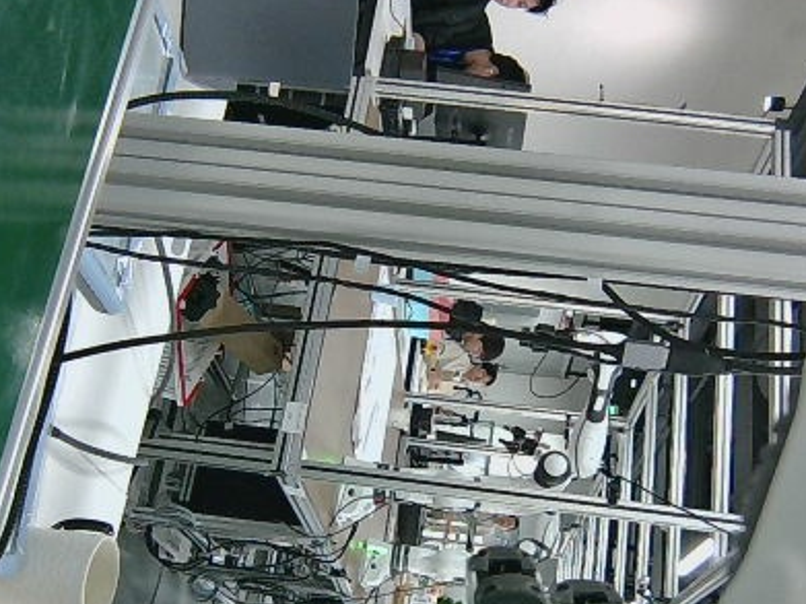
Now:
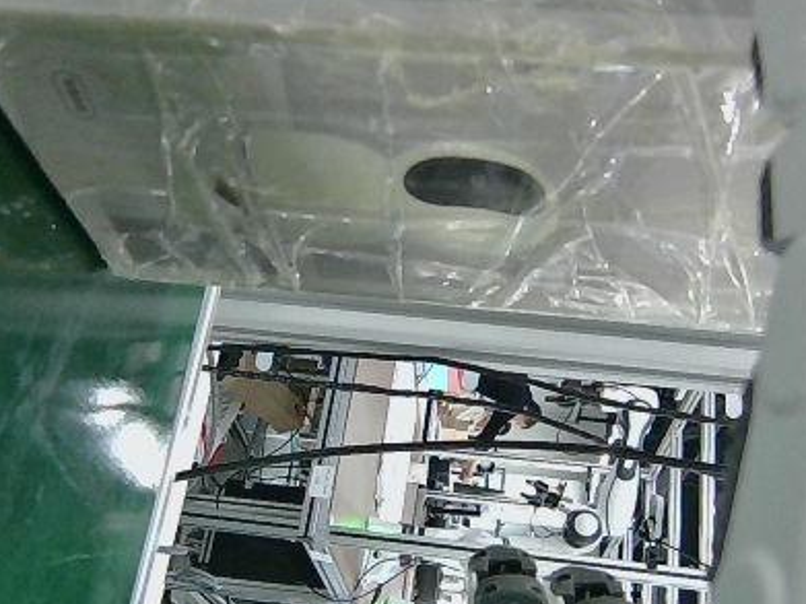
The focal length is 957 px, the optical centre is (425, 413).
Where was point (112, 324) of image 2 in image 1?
out of view
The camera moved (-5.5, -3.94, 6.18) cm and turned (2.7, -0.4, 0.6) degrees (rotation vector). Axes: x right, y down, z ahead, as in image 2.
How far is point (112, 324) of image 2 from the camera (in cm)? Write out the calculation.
Same point in image 1: out of view, so can't triangulate
Estimated depth ~ 24.0 cm
